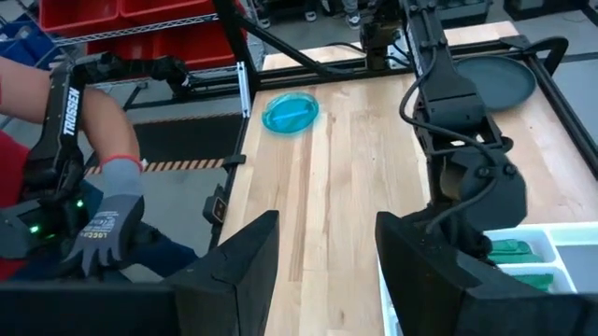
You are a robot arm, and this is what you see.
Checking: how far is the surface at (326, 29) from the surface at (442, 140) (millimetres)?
2596

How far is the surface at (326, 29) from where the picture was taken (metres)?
2.648

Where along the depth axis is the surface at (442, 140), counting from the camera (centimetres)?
34.5

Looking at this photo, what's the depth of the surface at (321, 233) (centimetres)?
59.6

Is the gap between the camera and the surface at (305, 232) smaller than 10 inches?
nope

